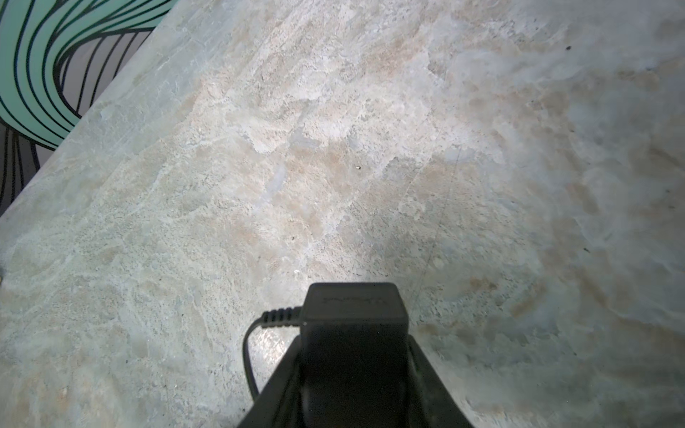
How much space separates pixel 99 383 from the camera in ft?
0.559

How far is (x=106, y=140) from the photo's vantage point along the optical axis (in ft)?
0.725

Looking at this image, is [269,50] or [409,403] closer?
[409,403]

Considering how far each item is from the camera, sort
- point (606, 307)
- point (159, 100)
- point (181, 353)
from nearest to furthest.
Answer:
point (606, 307) < point (181, 353) < point (159, 100)

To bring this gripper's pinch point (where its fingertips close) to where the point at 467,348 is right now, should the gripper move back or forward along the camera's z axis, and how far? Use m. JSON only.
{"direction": "forward", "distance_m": 0.023}

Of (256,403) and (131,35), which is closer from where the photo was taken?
(256,403)

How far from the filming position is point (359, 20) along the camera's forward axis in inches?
6.83

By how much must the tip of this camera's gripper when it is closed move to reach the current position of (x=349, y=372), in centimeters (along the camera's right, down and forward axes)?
(0.0, -0.5, -2.3)

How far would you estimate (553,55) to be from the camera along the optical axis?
5.29 inches

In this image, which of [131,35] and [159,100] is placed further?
[131,35]

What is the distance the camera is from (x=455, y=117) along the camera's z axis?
0.142 meters

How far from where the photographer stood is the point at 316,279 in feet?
0.471

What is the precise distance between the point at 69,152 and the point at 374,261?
0.310 m

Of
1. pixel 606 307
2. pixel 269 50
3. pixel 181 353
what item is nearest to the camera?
pixel 606 307

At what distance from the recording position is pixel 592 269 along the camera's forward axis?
4.37 inches

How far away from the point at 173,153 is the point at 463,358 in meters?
0.242

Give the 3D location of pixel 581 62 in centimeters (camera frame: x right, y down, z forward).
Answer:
(12.3, -7.5, 13.0)

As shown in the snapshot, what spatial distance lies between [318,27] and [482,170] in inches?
6.05

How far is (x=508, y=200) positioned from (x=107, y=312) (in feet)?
0.926

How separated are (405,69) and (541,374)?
0.557ft

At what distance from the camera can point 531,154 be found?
0.417 feet

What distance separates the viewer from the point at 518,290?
0.384 ft

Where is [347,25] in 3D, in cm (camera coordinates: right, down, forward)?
(-0.4, -12.6, 17.5)

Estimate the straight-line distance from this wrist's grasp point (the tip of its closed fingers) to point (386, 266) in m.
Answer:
0.050

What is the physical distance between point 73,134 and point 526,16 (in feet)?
1.274

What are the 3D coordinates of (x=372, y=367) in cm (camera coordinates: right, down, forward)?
(0.6, 4.4, 7.1)

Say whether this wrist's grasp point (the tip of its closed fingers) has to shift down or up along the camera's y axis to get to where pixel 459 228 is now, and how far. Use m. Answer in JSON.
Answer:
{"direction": "up", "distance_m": 0.041}
